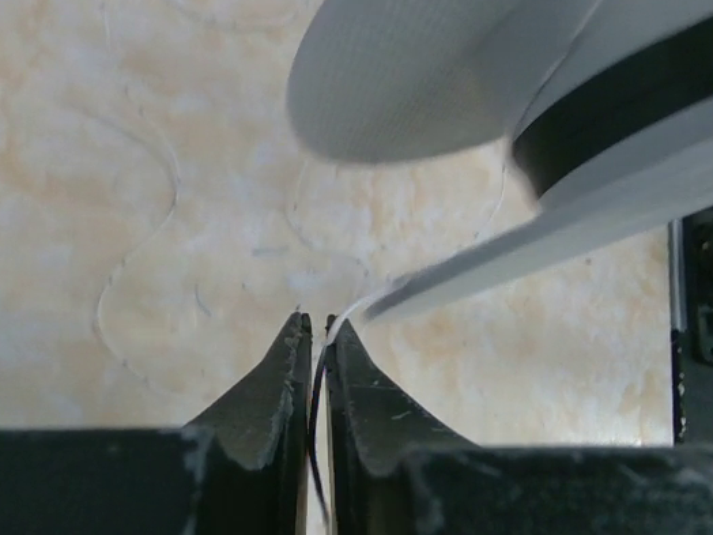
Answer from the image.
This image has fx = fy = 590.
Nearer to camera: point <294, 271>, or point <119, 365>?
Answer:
point <119, 365>
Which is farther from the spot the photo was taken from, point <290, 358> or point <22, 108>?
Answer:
point <22, 108>
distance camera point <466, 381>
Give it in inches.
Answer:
15.5 in
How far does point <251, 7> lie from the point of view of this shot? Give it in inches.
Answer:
16.4 in
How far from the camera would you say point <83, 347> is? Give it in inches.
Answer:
11.8 in
